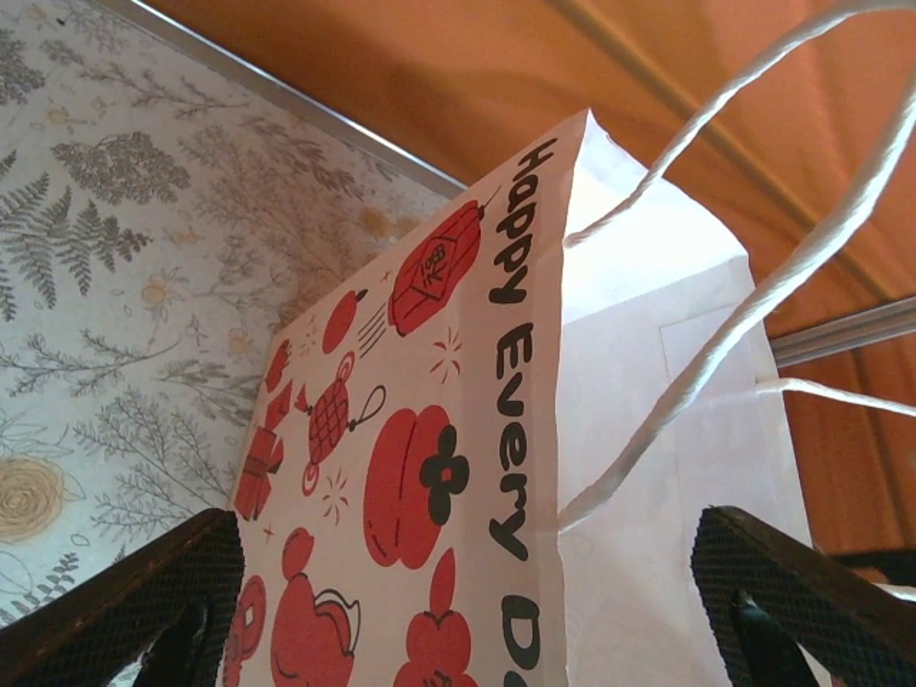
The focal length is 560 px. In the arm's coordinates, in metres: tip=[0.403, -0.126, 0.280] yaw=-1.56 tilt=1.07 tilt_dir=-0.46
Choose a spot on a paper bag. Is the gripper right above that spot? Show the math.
Paper bag: pixel (444, 401)
Where the gripper would land: (133, 579)
Offset right in the picture ≈ 0.042 m
Offset up in the picture ≈ 0.050 m
Picture right, in the arm's axes = (cos(yaw), sin(yaw)) = (cos(-1.56), sin(-1.56)) = (0.011, -1.000)
Picture up, in the arm's axes = (-sin(yaw), cos(yaw)) = (1.000, 0.011)
Move = offset right · picture right + offset up · picture up = 0.042 · (0.011, -1.000) + 0.050 · (1.000, 0.011) = (0.050, -0.041) m
Goal = tip + move = (0.403, -0.126) + (0.050, -0.041) = (0.453, -0.167) m
Distance to move = √(0.050² + (-0.041)²) = 0.065 m
Lined up (within 0.02 m)? 0.065 ≥ 0.02, so no
